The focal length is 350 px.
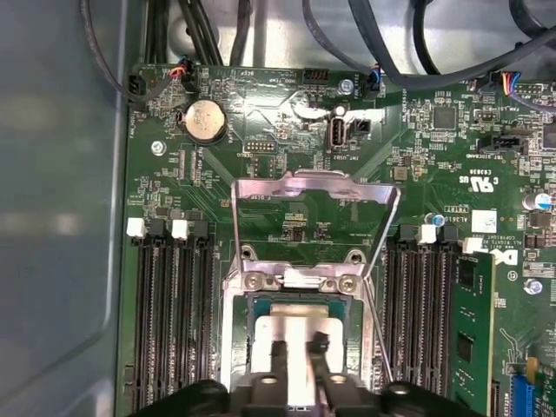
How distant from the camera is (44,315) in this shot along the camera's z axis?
0.394 feet

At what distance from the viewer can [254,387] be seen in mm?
104

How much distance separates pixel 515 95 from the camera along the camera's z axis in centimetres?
16.2

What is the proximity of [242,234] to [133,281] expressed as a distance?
0.195 ft

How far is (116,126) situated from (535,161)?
216 mm

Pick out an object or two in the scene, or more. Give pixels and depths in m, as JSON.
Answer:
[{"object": "cpu", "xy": [295, 328], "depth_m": 0.166}, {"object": "motherboard", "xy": [287, 130], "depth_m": 0.177}, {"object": "open socket", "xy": [300, 280], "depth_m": 0.169}]

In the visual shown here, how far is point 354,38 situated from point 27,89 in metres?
0.160

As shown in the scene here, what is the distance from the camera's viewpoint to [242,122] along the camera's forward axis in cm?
17.7

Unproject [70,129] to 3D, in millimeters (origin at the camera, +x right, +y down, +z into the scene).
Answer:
(-80, -32, 132)

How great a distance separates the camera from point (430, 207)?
177mm

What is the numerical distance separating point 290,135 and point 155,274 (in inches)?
3.86

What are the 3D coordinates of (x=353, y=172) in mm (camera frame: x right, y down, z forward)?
(39, -21, 177)

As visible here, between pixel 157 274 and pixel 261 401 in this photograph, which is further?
pixel 157 274

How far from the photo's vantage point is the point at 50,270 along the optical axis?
12.3 cm

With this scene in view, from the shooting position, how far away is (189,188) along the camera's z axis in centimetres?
17.6

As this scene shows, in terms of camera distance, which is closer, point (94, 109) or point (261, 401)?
point (261, 401)

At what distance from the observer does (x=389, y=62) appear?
0.146 m
